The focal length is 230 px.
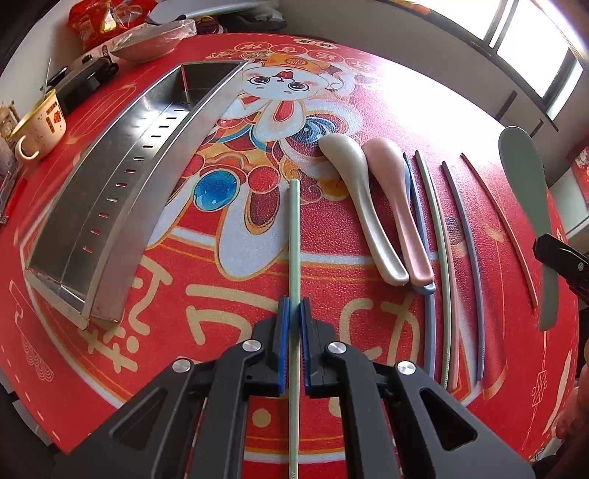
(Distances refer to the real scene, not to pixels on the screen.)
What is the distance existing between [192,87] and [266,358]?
1.011 feet

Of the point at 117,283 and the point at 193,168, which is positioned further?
the point at 193,168

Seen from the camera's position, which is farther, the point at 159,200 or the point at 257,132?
the point at 257,132

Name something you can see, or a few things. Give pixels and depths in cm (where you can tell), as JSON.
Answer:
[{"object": "red snack bag", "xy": [103, 18]}, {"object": "pale green chopstick", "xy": [294, 228], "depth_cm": 14.9}, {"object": "long steel tray", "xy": [110, 192], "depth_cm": 14.9}, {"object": "cup", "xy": [40, 125]}, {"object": "white spoon", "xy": [359, 199], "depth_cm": 15.8}, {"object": "pink spoon", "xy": [399, 206], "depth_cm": 15.3}]

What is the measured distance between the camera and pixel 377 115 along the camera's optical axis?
0.230 meters

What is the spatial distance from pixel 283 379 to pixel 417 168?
0.720ft

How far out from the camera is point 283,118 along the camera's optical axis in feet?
0.668

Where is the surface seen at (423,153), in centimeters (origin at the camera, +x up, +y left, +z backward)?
(10.3, -14.7, -21.0)

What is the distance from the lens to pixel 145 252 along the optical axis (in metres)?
0.133

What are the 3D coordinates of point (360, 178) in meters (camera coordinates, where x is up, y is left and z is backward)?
(0.050, -0.051, -0.161)

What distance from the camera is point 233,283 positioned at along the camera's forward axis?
13.2cm

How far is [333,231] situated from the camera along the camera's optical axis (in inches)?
6.07

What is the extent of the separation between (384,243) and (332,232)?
0.036 m

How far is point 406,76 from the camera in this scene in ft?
1.094

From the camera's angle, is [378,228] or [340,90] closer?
[378,228]

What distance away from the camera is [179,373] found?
6.1 centimetres

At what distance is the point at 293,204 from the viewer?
0.157 m

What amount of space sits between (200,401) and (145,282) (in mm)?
94
